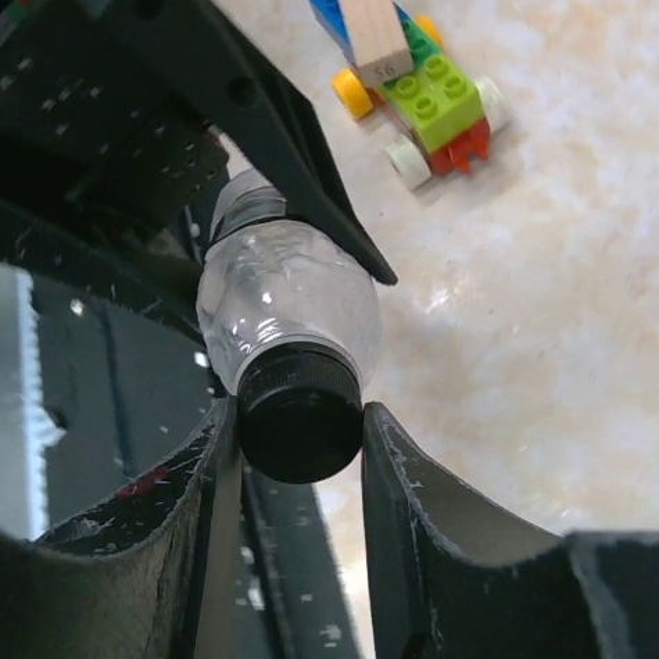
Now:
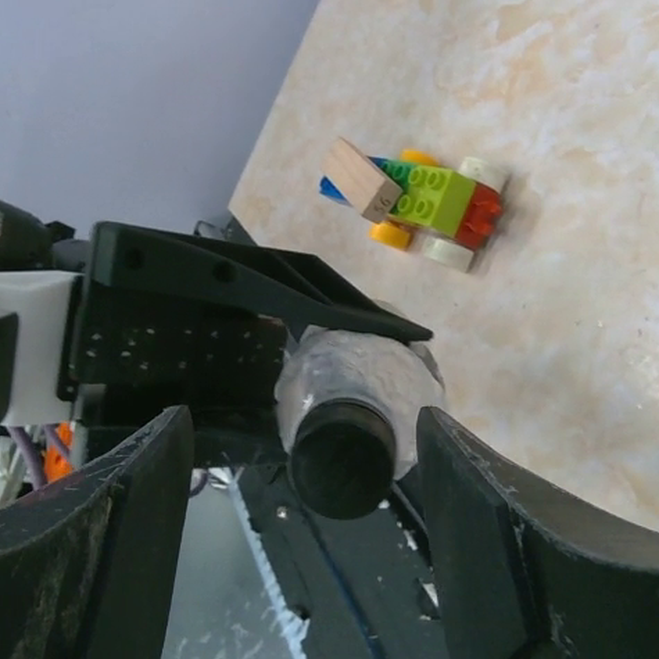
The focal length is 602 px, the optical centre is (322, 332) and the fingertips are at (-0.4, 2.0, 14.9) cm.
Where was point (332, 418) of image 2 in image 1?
[315, 380]
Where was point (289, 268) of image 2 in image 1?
[291, 112]
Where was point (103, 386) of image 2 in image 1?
out of view
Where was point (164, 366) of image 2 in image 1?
[80, 140]
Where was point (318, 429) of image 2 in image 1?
[297, 387]
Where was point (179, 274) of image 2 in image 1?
[190, 60]
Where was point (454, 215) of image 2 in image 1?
[444, 132]
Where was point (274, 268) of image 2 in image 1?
[281, 107]
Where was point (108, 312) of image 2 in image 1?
[59, 41]
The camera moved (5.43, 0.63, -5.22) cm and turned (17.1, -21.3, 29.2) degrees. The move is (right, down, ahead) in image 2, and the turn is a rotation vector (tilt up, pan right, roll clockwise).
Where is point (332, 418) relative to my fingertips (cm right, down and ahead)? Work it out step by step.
Match in image 1: (315, 380)
Lens distortion: small
Without the rotation = (315, 380) rotated by (-17.1, 21.3, -29.2) degrees = (628, 510)
Shift in x = 628 - 332 = 296 px
Pixels from centre = 628 - 322 = 306 px
Depth = (focal length * move right - pixels from centre * move ahead) / shift = (602 * 5.43 - 306 * (-5.22)) / 296 = (3268.86 - (-1597.32)) / 296 = 4866.18 / 296 = 16.4 cm
Right of the camera = (x - centre x) * depth / focal length = (332 - 322) * 16.4 / 602 = 0.3 cm
Down from the camera = (y - centre y) * depth / focal length = (418 - 332) * 16.4 / 602 = 2.3 cm
Offset = (right, down, depth) - fingertips = (0.3, 2.3, 16.4) - (-0.4, 2.0, 14.9) = (0.7, 0.3, 1.5) cm
If I closed now, would that point be between the fingertips? maybe
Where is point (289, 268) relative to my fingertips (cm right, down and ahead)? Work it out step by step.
Match in image 1: (291, 112)
Lens distortion: small
Without the rotation = (291, 112) rotated by (-17.1, 21.3, -29.2) degrees = (450, 278)
Shift in x = 450 - 289 = 161 px
Pixels from centre = 450 - 322 = 128 px
Depth = (focal length * move right - pixels from centre * move ahead) / shift = (602 * 5.43 - 128 * (-5.22)) / 161 = (3268.86 - (-668.16)) / 161 = 3937.02 / 161 = 24.5 cm
Right of the camera = (x - centre x) * depth / focal length = (289 - 322) * 24.5 / 602 = -1.3 cm
Down from the camera = (y - centre y) * depth / focal length = (268 - 332) * 24.5 / 602 = -2.6 cm
Offset = (right, down, depth) - fingertips = (-1.3, -2.6, 24.5) - (-0.4, 2.0, 14.9) = (-0.9, -4.6, 9.6) cm
If I closed now, would that point be between the fingertips? no
